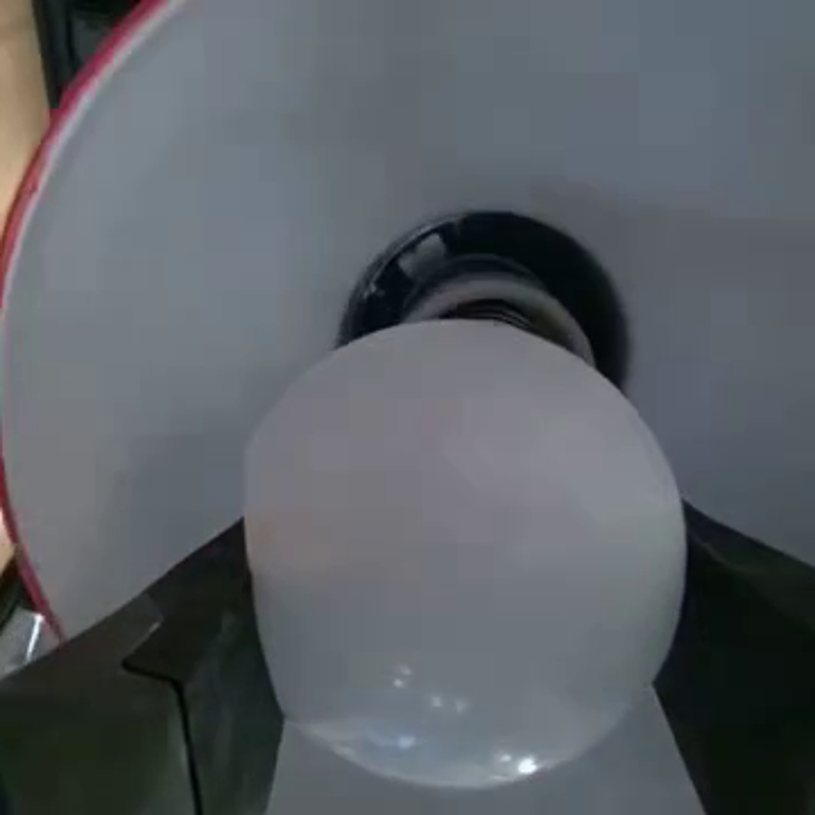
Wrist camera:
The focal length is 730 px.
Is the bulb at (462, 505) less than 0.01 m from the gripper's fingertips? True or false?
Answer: false
